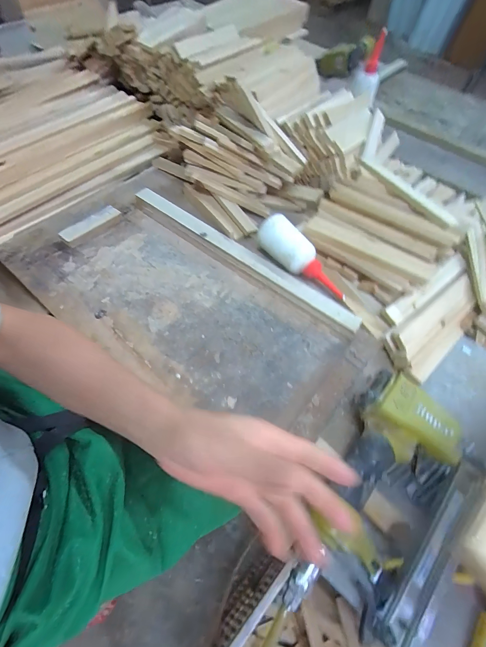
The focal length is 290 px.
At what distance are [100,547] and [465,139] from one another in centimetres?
115.0

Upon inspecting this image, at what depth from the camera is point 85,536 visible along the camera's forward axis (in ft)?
1.13

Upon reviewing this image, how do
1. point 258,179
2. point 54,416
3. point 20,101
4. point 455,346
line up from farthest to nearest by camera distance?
1. point 20,101
2. point 258,179
3. point 455,346
4. point 54,416

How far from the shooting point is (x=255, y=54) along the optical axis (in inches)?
25.49

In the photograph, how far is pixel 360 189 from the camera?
508 mm

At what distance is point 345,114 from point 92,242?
540 millimetres

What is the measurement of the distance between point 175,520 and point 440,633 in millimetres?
317

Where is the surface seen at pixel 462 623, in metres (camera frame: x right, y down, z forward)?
(0.216, 0.296, 0.289)

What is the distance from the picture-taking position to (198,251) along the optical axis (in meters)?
0.51

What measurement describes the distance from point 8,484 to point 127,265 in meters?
0.32

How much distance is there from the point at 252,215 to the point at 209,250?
0.13 metres

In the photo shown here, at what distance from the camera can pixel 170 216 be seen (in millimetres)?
537

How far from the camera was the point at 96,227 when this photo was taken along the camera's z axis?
515 millimetres

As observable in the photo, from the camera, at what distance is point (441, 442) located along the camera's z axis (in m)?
0.32

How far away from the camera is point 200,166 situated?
22.39 inches

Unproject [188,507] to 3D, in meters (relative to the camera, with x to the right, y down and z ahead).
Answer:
(-0.080, 0.267, 0.425)

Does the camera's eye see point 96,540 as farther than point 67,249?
No

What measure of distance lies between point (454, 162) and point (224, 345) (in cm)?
78.7

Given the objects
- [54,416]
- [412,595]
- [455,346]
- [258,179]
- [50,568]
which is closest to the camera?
[412,595]

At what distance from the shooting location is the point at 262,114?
20.95 inches

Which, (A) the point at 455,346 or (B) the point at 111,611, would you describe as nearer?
(A) the point at 455,346

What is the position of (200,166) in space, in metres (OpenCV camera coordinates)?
(-0.083, -0.306, 0.569)
